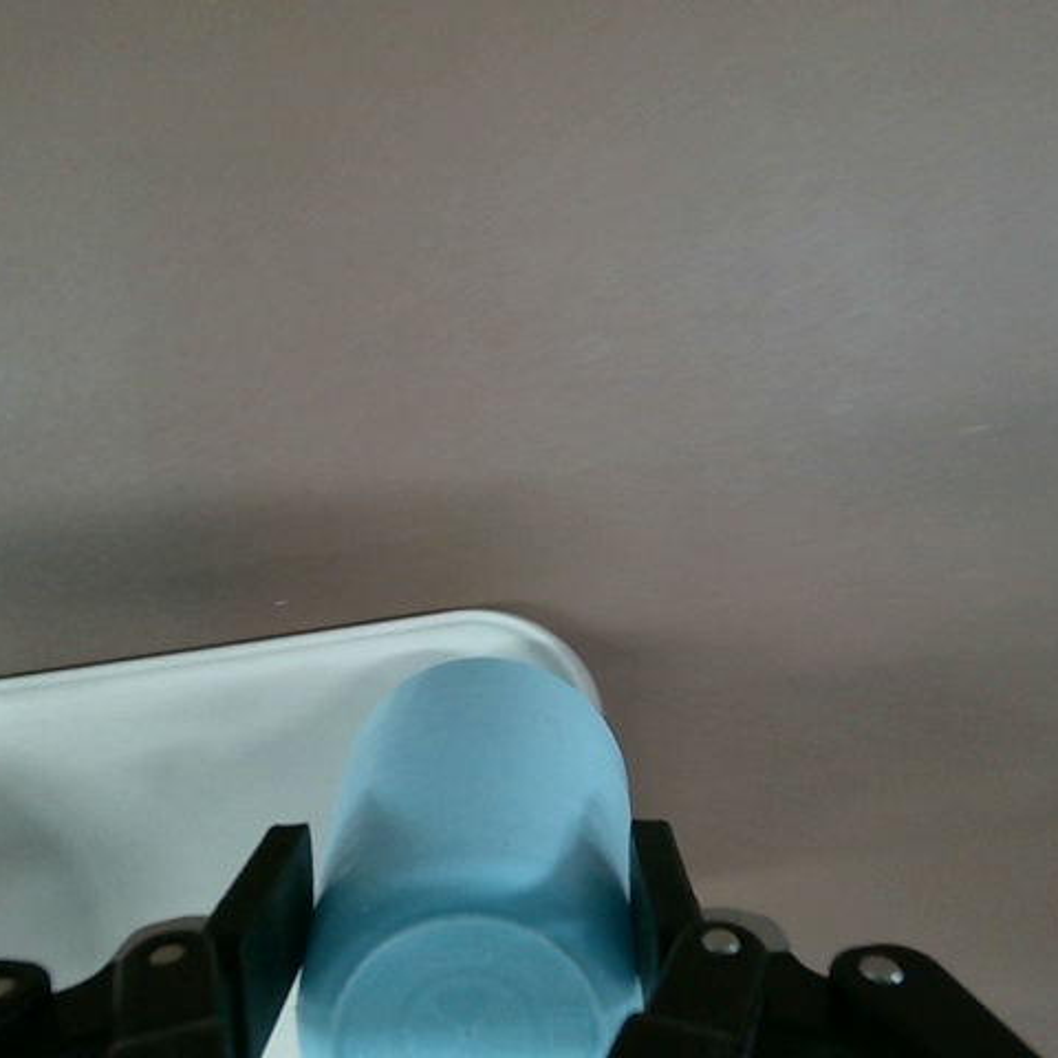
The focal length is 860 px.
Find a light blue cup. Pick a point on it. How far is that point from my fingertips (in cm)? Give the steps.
Where the fingertips would meet: at (471, 861), depth ≈ 16.4 cm
Light blue cup: at (468, 849), depth ≈ 12.9 cm
Forward = object depth − fingertip depth = 12.9 − 16.4 = -3.5 cm
Right of the fingertips ≈ 0.2 cm
Down from the fingertips ≈ -1.5 cm
Total distance = √(forward² + right² + down²) = √((-3.5)² + 0.2² + (-1.5)²) = 3.8 cm
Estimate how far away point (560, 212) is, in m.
0.225
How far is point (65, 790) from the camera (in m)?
0.238
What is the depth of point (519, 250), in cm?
22.6
